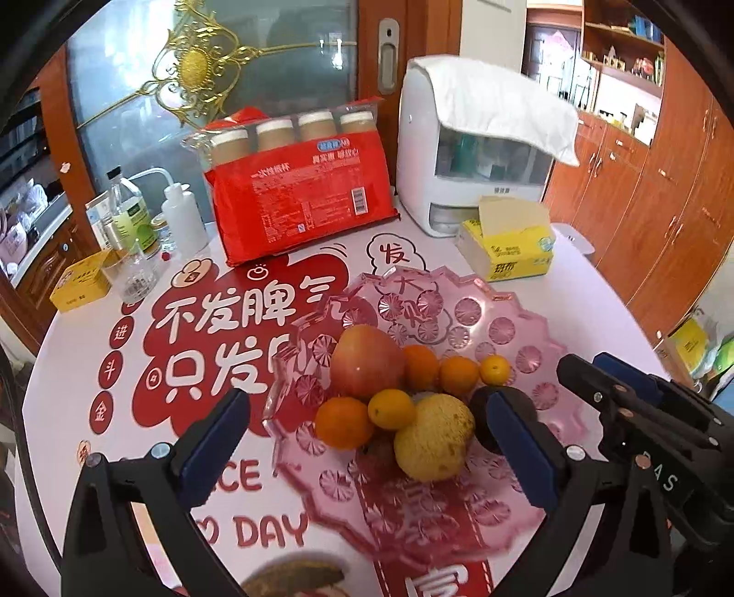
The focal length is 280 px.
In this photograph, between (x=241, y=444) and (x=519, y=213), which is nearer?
(x=241, y=444)

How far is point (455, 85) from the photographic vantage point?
0.255 metres

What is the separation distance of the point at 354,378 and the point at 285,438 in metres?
0.071

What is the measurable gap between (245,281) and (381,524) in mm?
351

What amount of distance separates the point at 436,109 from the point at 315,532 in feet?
1.489

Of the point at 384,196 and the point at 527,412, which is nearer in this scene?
the point at 527,412

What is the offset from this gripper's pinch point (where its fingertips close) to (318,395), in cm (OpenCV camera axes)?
(-4.0, 3.8, 10.5)

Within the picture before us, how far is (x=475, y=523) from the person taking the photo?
186mm

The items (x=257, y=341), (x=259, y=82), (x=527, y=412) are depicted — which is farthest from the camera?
(x=259, y=82)

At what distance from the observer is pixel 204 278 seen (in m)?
0.390

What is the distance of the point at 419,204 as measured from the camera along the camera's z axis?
1.378 feet

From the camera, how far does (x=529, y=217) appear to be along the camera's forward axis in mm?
369

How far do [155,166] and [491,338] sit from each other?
66.6cm

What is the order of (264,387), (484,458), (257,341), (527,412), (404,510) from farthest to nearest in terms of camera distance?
1. (257,341)
2. (264,387)
3. (484,458)
4. (404,510)
5. (527,412)

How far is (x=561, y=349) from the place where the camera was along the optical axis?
22.9 centimetres

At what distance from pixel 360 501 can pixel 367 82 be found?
23.46 inches

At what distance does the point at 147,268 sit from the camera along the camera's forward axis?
364mm

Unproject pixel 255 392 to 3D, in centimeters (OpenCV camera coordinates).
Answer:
(-11.6, 8.5, 27.3)

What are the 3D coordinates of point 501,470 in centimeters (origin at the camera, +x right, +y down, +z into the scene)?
(13.0, 15.2, 21.7)

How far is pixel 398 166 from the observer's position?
0.454 metres

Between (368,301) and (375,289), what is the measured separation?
0.050 ft

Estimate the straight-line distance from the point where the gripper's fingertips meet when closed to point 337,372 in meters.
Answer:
0.093

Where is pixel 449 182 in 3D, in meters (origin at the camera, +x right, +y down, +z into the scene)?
(0.121, -0.184, 0.361)

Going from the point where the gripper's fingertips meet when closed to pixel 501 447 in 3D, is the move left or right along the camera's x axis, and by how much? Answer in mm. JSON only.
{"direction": "right", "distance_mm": 53}

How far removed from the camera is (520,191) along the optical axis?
14.97 inches

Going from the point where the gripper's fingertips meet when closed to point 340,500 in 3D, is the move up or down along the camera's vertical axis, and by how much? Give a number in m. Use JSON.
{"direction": "down", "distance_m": 0.096}

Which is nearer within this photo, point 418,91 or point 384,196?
point 418,91
